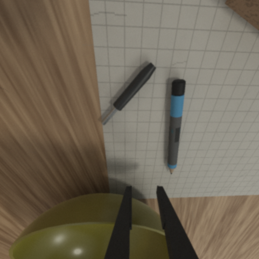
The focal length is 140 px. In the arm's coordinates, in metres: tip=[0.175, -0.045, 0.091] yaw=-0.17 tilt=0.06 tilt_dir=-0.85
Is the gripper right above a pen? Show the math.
Pen: pixel (175, 121)
Going straight down, the gripper lands at: (140, 165)
Error right in the picture: about 0.024 m
Error up in the picture: about 0.054 m
Picture right, in the arm's axes = (cos(yaw), sin(yaw)) = (cos(-0.17), sin(-0.17)) = (0.986, -0.169)
Picture up, in the arm's axes = (-sin(yaw), cos(yaw)) = (0.169, 0.986)
Move = error right * picture right + error up * picture up = 0.024 * (0.986, -0.169) + 0.054 * (0.169, 0.986) = (0.033, 0.049) m
Goal = tip + move = (0.175, -0.045) + (0.033, 0.049) = (0.208, 0.004) m
Distance to move = sqrt(0.033^2 + 0.049^2) = 0.059 m
Lined up (within 0.02 m)? 0.059 >= 0.02, so no
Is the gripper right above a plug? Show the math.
Plug: pixel (130, 91)
Going straight down, the gripper lands at: (140, 165)
Error right in the picture: about -0.009 m
Error up in the picture: about 0.078 m
Picture right, in the arm's axes = (cos(yaw), sin(yaw)) = (cos(-0.17), sin(-0.17)) = (0.986, -0.169)
Picture up, in the arm's axes = (-sin(yaw), cos(yaw)) = (0.169, 0.986)
Move = error right * picture right + error up * picture up = -0.009 * (0.986, -0.169) + 0.078 * (0.169, 0.986) = (0.004, 0.078) m
Goal = tip + move = (0.175, -0.045) + (0.004, 0.078) = (0.179, 0.033) m
Distance to move = sqrt(0.004^2 + 0.078^2) = 0.078 m
Lined up (within 0.02 m)? 0.078 >= 0.02, so no
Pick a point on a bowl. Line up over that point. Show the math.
Bowl: pixel (88, 240)
Going straight down, the gripper lands at: (140, 165)
Error right in the picture: about -0.075 m
Error up in the picture: about -0.139 m
Picture right, in the arm's axes = (cos(yaw), sin(yaw)) = (cos(-0.17), sin(-0.17)) = (0.986, -0.169)
Picture up, in the arm's axes = (-sin(yaw), cos(yaw)) = (0.169, 0.986)
Move = error right * picture right + error up * picture up = -0.075 * (0.986, -0.169) + (-0.139) * (0.169, 0.986) = (-0.097, -0.124) m
Goal = tip + move = (0.175, -0.045) + (-0.097, -0.124) = (0.078, -0.169) m
Distance to move = sqrt((-0.097)^2 + (-0.124)^2) = 0.157 m
Already lined up (within 0.02 m)? 0.157 >= 0.02, so no
